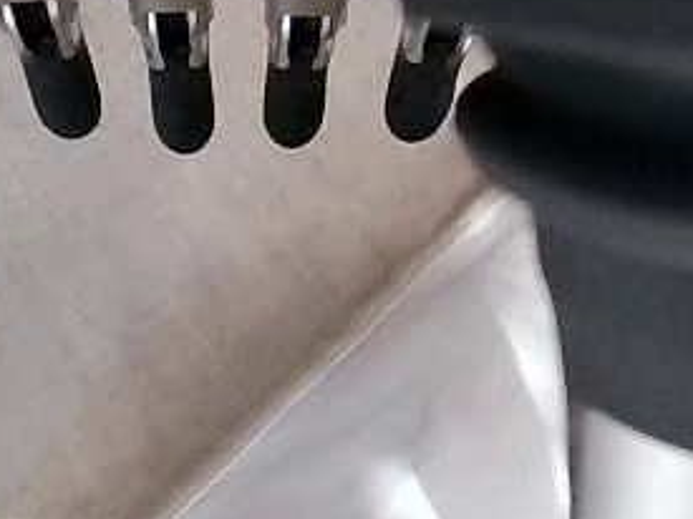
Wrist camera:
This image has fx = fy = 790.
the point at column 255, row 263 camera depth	267 millimetres
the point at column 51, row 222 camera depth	262 millimetres
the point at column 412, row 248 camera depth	279 millimetres
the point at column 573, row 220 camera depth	99 millimetres
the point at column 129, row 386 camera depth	243 millimetres
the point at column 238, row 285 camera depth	264 millimetres
